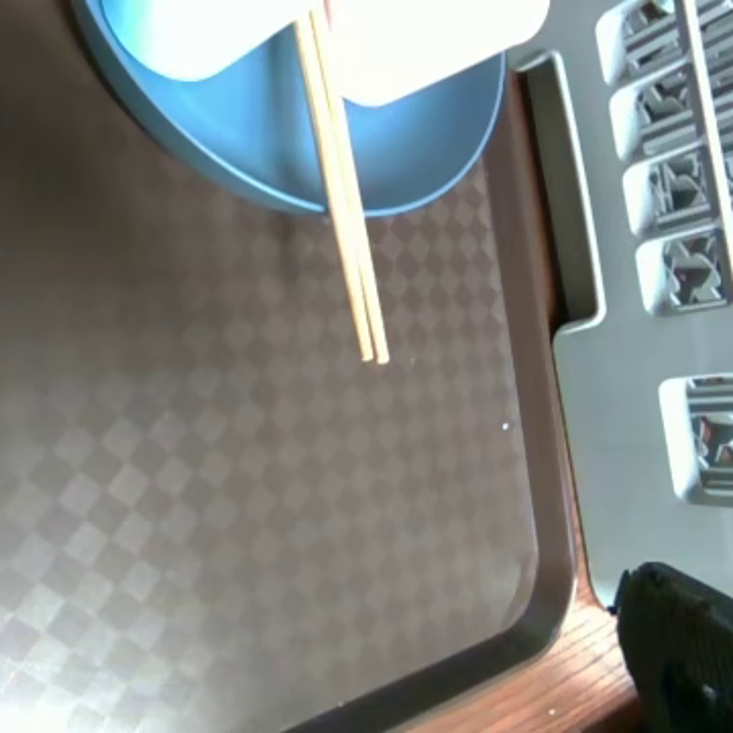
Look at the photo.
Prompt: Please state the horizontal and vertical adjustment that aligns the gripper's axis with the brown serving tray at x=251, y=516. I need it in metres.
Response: 0.020 m to the left / 0.101 m down

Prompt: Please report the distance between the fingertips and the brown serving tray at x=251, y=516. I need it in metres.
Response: 0.177 m

